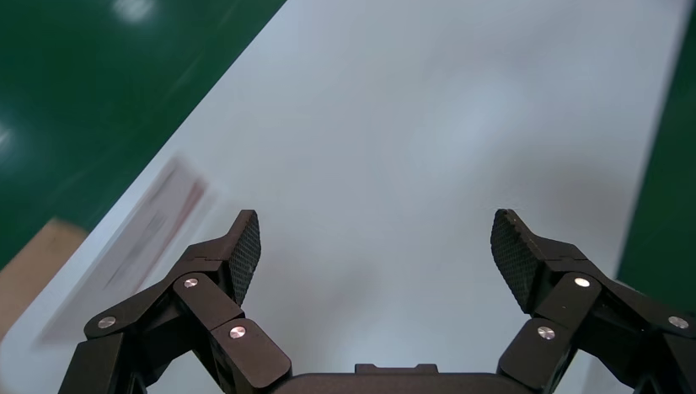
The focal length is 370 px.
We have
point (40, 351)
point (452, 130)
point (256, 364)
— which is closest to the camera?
point (256, 364)

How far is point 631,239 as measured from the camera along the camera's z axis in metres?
0.518

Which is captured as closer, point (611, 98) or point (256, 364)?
point (256, 364)

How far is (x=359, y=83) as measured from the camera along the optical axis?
0.515 metres

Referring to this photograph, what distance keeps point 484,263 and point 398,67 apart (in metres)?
0.299

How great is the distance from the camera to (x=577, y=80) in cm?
57.7

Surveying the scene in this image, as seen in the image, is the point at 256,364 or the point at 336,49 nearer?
the point at 256,364

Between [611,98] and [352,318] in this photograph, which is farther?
[611,98]

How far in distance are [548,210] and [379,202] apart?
24.2 centimetres

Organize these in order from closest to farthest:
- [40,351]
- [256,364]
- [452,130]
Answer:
[256,364] → [40,351] → [452,130]

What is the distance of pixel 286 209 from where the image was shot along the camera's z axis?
45.0 centimetres

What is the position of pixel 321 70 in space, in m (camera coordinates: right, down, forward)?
(-0.037, -0.176, 0.510)

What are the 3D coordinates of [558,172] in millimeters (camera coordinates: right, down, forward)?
(304, -36, 529)

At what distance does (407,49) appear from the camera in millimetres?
544

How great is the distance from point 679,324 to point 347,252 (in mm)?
370

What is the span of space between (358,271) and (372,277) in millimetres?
19

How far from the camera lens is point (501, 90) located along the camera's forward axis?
21.71 inches

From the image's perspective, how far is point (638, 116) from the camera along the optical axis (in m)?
0.574

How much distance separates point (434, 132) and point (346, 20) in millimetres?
211

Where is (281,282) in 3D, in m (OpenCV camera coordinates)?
(-0.077, 0.100, 0.425)

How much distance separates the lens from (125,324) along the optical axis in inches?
3.59

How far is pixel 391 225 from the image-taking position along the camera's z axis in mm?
469

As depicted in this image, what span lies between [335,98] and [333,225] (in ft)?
0.581
